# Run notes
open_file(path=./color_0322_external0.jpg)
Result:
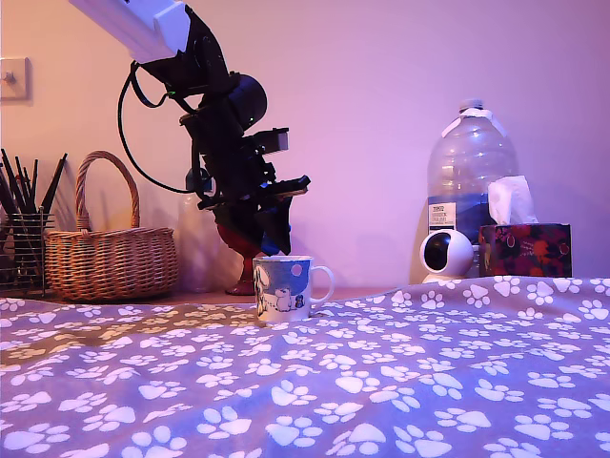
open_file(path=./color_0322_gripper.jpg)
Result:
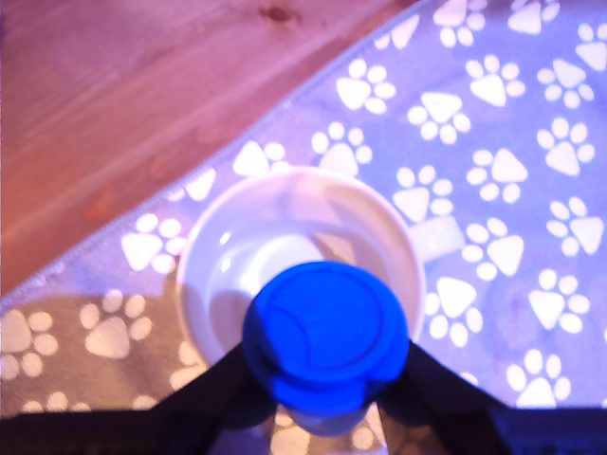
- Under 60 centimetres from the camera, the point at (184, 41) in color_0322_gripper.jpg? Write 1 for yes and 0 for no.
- 1
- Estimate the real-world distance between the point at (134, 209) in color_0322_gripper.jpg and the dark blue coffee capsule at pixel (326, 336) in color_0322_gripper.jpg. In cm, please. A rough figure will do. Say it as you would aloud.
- seventeen centimetres
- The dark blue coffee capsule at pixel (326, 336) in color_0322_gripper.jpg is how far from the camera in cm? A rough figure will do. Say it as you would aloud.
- eight centimetres
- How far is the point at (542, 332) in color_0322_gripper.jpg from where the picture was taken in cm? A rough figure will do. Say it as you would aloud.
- twenty-two centimetres
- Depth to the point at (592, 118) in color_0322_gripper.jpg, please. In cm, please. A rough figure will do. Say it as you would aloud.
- twenty-four centimetres
